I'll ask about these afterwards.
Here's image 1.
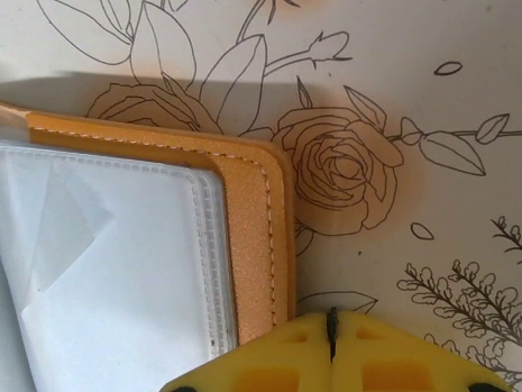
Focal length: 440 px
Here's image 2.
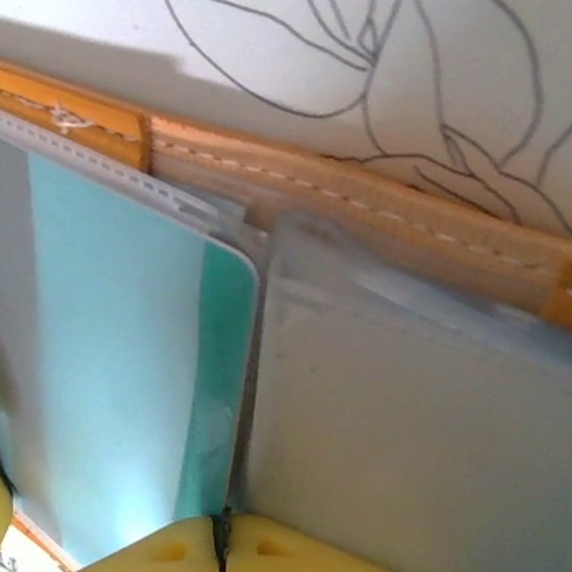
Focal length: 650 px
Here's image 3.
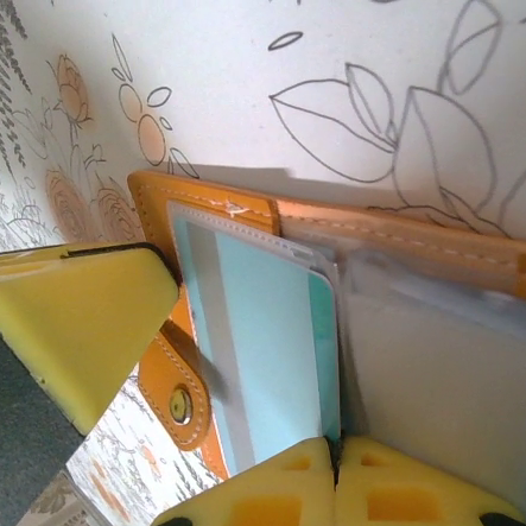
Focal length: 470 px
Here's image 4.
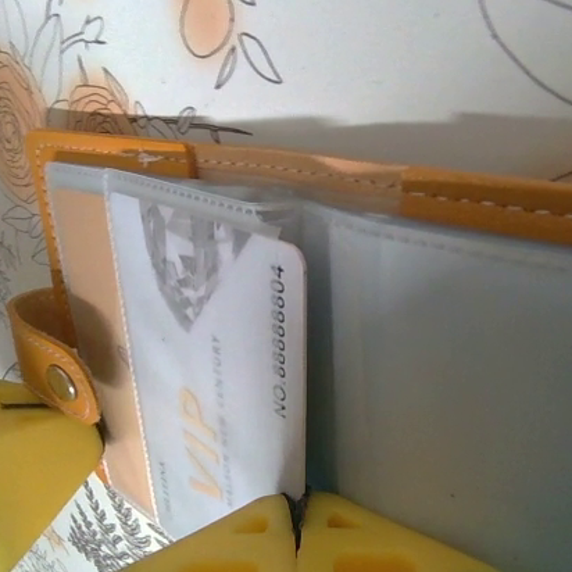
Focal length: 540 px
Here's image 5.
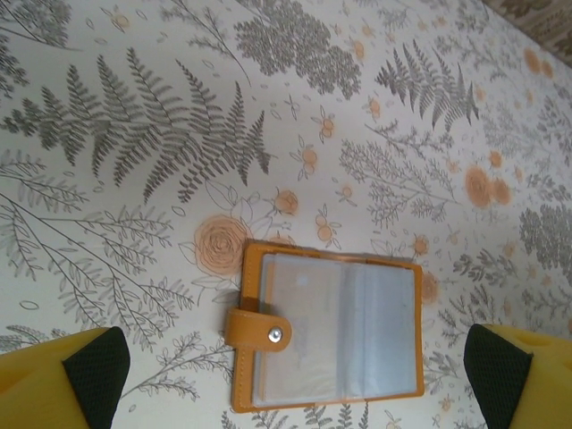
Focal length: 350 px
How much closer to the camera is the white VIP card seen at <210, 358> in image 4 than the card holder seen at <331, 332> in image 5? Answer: 15.0 centimetres
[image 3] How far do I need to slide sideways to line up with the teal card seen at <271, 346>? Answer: 1.3 centimetres left
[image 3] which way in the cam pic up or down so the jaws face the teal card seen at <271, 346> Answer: up
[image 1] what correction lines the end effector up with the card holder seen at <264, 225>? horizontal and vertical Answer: 1.2 centimetres left, then 2.9 centimetres up
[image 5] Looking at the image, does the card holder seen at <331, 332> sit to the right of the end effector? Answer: yes
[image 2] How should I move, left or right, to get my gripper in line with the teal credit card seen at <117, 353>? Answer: left
